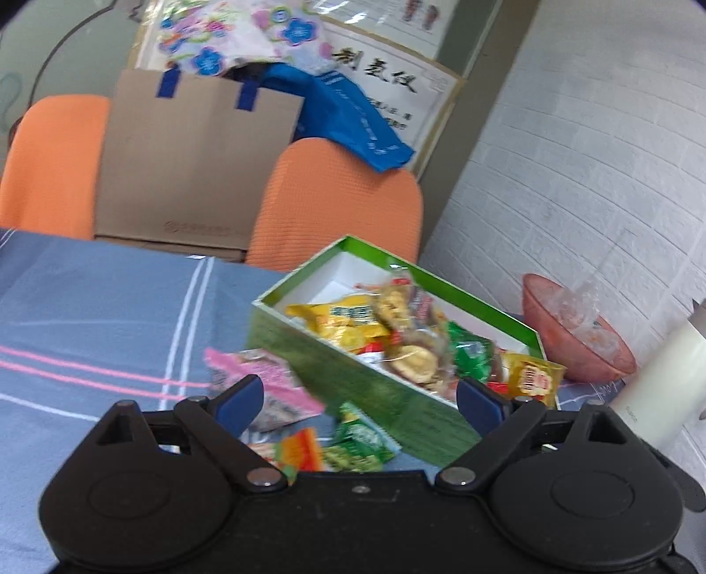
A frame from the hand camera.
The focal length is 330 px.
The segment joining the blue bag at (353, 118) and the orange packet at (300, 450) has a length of 60.1 cm.
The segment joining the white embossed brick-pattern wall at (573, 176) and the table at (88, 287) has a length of 88.9 cm.
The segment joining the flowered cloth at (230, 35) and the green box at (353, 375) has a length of 72.0 cm.
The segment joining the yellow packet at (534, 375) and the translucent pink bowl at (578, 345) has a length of 17.1 cm.
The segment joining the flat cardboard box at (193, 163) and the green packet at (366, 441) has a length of 62.2 cm.
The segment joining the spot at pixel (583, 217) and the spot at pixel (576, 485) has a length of 73.2 cm.
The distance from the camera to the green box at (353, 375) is 22.2 cm.
